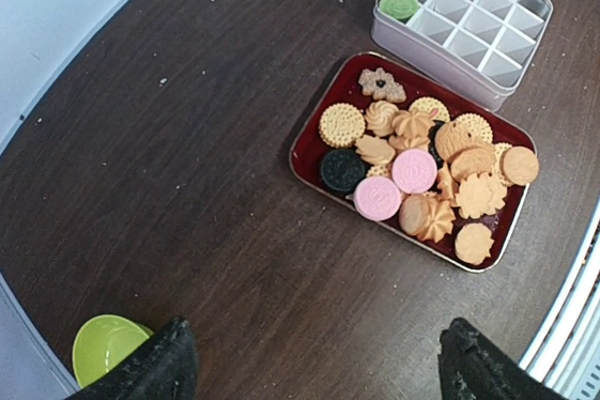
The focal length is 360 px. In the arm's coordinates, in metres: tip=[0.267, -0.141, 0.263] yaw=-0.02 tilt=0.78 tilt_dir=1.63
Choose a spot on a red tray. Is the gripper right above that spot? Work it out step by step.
Red tray: at (308, 149)
Where the gripper would land: (337, 299)
Offset right in the picture: about -0.029 m
Offset up in the picture: about 0.151 m
Picture right, in the arm's axes = (cos(yaw), sin(yaw)) = (cos(-0.02), sin(-0.02)) = (1.000, -0.020)
Picture up, in the arm's axes = (-sin(yaw), cos(yaw)) = (0.020, 1.000)
Move = offset right * picture right + offset up * picture up = -0.029 * (1.000, -0.020) + 0.151 * (0.020, 1.000) = (-0.026, 0.152) m
New position = tip + move = (0.267, -0.141) + (-0.026, 0.152) = (0.241, 0.011) m
Distance to move = sqrt((-0.026)^2 + 0.152^2) = 0.154 m
Lined up (within 0.02 m)? 0.154 >= 0.02, so no
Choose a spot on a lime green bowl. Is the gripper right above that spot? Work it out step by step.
Lime green bowl: at (106, 340)
Where the gripper would land: (337, 299)
Offset right in the picture: about -0.239 m
Offset up in the picture: about -0.063 m
Picture right, in the arm's axes = (cos(yaw), sin(yaw)) = (cos(-0.02), sin(-0.02)) = (1.000, -0.020)
Picture up, in the arm's axes = (-sin(yaw), cos(yaw)) = (0.020, 1.000)
Move = offset right * picture right + offset up * picture up = -0.239 * (1.000, -0.020) + (-0.063) * (0.020, 1.000) = (-0.240, -0.058) m
New position = tip + move = (0.267, -0.141) + (-0.240, -0.058) = (0.027, -0.199) m
Distance to move = sqrt((-0.240)^2 + (-0.058)^2) = 0.247 m
Lined up (within 0.02 m)? 0.247 >= 0.02, so no
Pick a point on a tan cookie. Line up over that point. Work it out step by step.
Tan cookie: at (341, 122)
Where the gripper would land: (337, 299)
Offset right in the picture: about 0.006 m
Offset up in the picture: about 0.178 m
Picture right, in the arm's axes = (cos(yaw), sin(yaw)) = (cos(-0.02), sin(-0.02)) = (1.000, -0.020)
Picture up, in the arm's axes = (-sin(yaw), cos(yaw)) = (0.020, 1.000)
Move = offset right * picture right + offset up * picture up = 0.006 * (1.000, -0.020) + 0.178 * (0.020, 1.000) = (0.010, 0.178) m
New position = tip + move = (0.267, -0.141) + (0.010, 0.178) = (0.277, 0.037) m
Distance to move = sqrt(0.010^2 + 0.178^2) = 0.178 m
Already lined up (within 0.02 m)? 0.178 >= 0.02, so no
